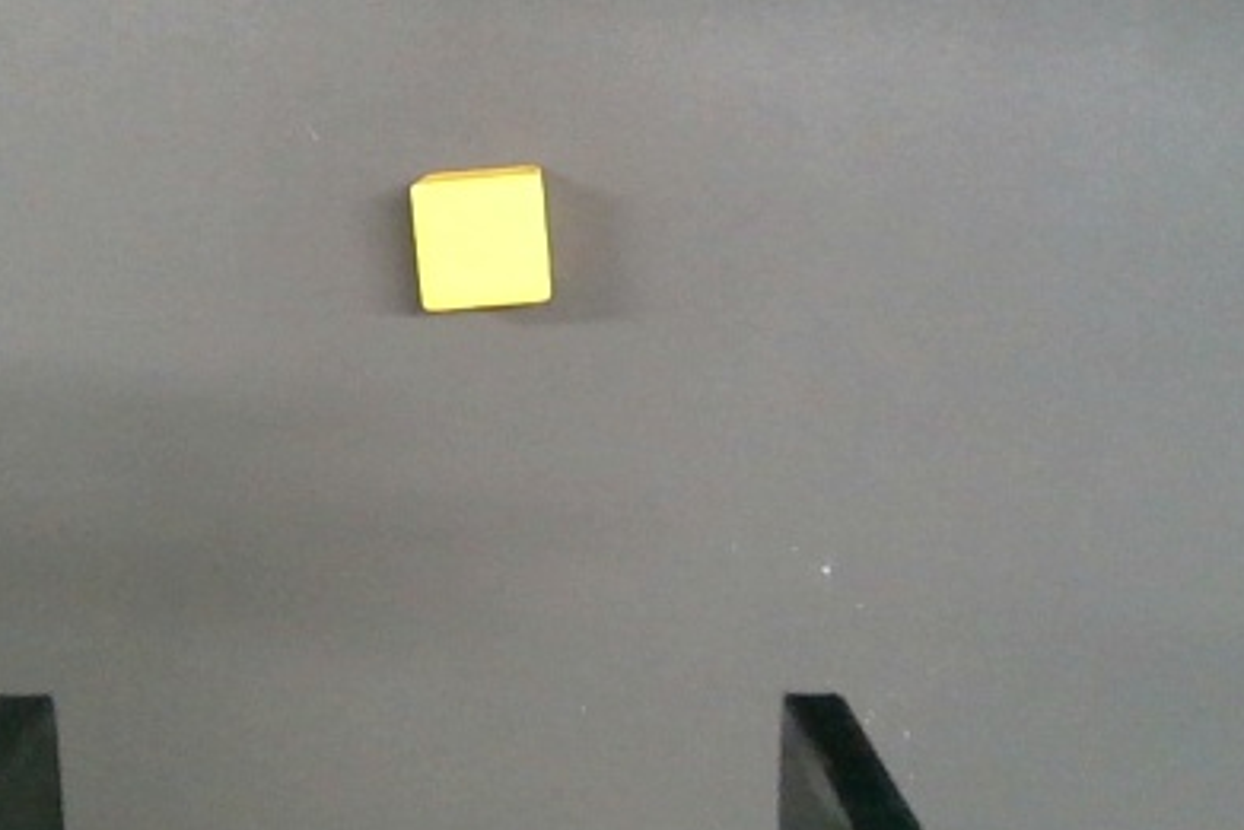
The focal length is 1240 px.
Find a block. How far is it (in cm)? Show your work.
Location: (478, 221)
Edge pixels: (475, 169), (487, 305)
Span in the image = sqrt((487 - 475)**2 + (305 - 169)**2) = 137 px
True span ~ 5.2 cm
Depth = focal length * true span / span in the image = 1240 * 5.2 / 137 = 47.1 cm
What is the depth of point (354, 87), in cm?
51.4
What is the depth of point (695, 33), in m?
0.504
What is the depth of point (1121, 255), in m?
0.510
